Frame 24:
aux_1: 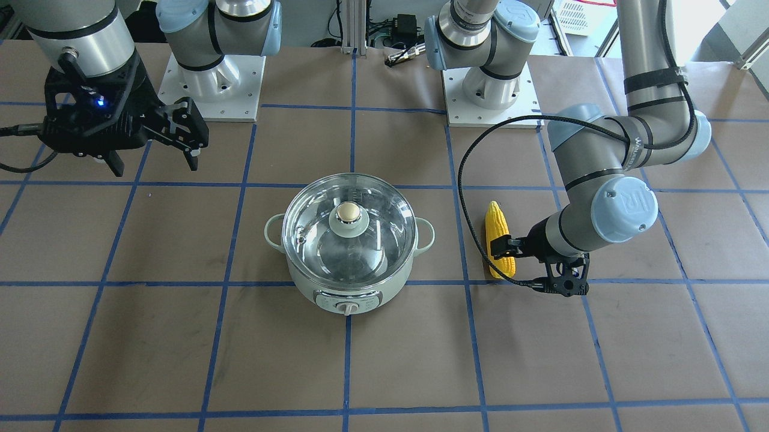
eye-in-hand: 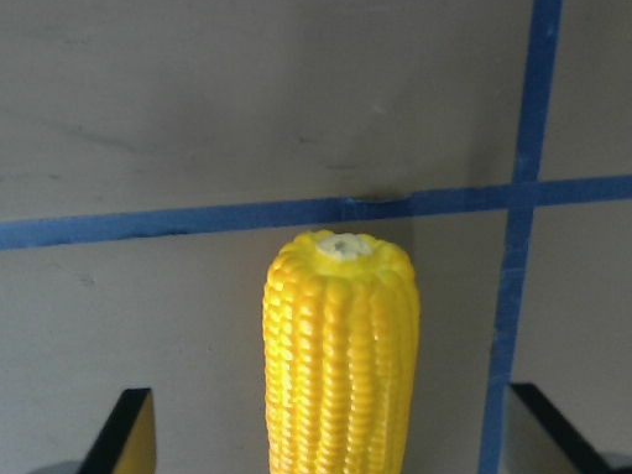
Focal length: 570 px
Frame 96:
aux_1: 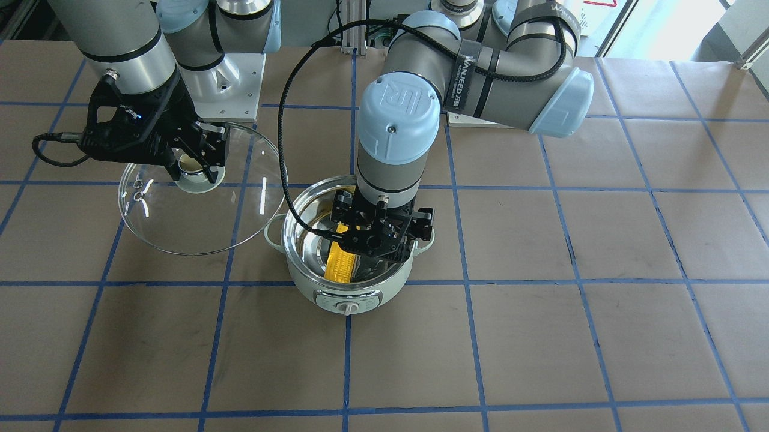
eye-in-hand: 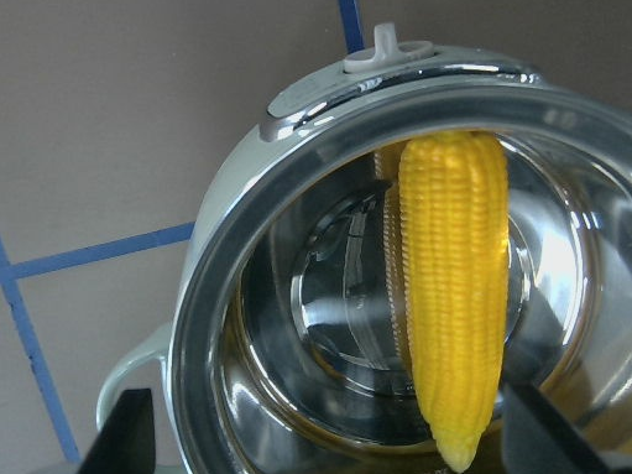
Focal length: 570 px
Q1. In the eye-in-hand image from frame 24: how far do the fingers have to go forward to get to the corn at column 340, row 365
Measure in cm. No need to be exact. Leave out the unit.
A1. 1

